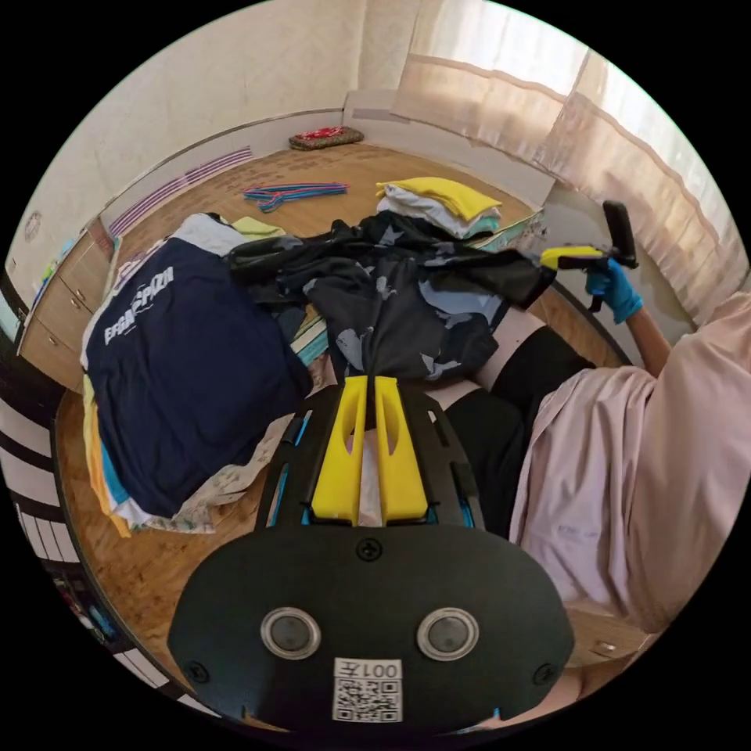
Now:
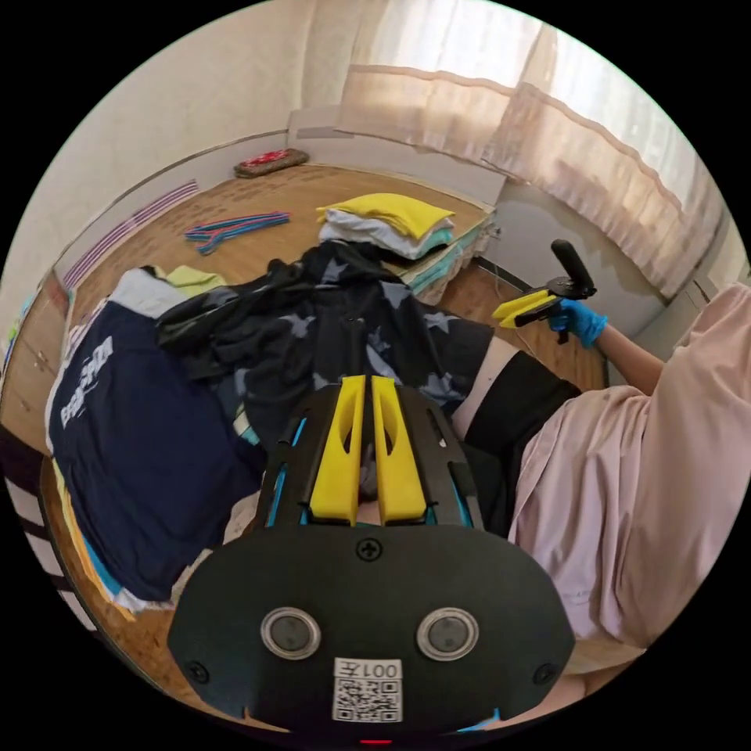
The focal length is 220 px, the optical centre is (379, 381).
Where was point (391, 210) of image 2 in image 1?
[445, 193]
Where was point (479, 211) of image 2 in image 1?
[527, 209]
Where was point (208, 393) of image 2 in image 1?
[270, 318]
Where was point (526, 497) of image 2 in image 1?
[541, 430]
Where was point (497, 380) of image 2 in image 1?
[523, 344]
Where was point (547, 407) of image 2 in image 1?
[565, 372]
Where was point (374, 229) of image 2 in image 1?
[429, 207]
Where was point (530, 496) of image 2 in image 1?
[544, 431]
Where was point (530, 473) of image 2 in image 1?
[545, 414]
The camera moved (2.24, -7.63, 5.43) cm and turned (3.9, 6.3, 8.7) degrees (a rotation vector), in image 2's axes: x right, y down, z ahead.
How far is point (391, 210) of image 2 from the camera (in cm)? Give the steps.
In image 1: (445, 193)
Lens distortion: too large to triangulate
Estimated depth ≈ 43.5 cm
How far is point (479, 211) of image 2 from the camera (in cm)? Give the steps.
In image 1: (527, 209)
Lens distortion: too large to triangulate
Estimated depth ≈ 94.7 cm
